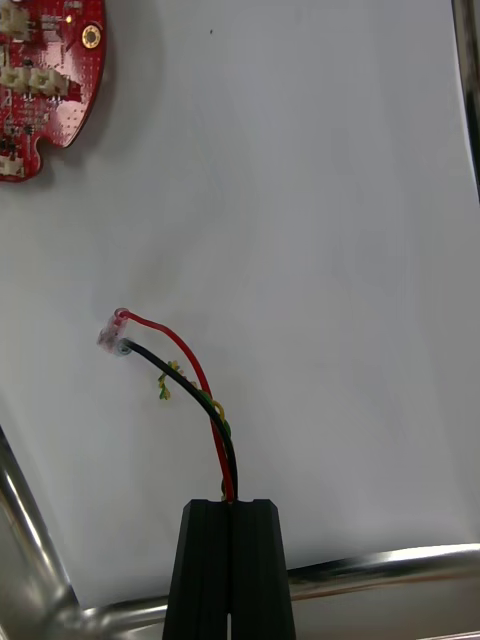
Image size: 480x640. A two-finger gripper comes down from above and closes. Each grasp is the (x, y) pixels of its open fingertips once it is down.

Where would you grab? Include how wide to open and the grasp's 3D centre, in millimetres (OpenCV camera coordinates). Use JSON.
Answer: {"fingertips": [[143, 297], [185, 416]], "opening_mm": 51, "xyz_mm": [-26, 15, 153]}

